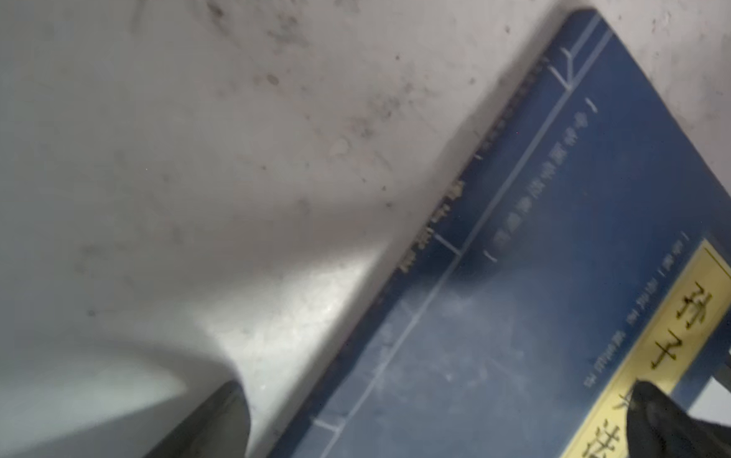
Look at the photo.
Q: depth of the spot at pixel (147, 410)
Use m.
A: 0.10 m
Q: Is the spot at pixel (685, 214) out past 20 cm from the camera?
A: No
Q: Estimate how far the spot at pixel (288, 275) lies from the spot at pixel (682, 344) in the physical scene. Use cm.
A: 14 cm
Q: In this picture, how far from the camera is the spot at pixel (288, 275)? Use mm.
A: 103 mm
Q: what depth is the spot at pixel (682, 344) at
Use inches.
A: 5 in
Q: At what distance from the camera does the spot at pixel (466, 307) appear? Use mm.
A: 113 mm
